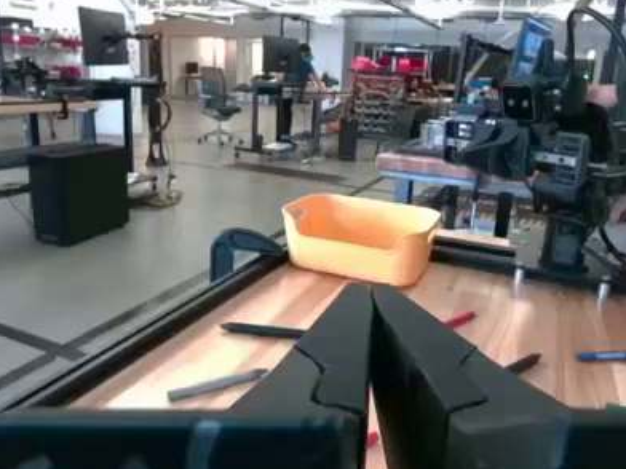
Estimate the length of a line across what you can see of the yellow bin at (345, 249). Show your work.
Physical span ≈ 19.5 cm
Opposite edges: (285, 227), (430, 250)
Span in pixels = √((430 − 285)² + (250 − 227)²) = 147 px
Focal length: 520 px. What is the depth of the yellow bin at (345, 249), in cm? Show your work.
Distance = focal length × physical span ÷ span in pixels = 520 × 19.5 ÷ 147 = 69.0 cm
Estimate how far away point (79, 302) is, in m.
2.516
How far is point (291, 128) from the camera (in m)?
5.284
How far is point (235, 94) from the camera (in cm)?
529.8
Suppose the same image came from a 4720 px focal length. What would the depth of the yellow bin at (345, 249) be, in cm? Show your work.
Distance = focal length × physical span ÷ span in pixels = 4720 × 19.5 ÷ 147 = 626.1 cm
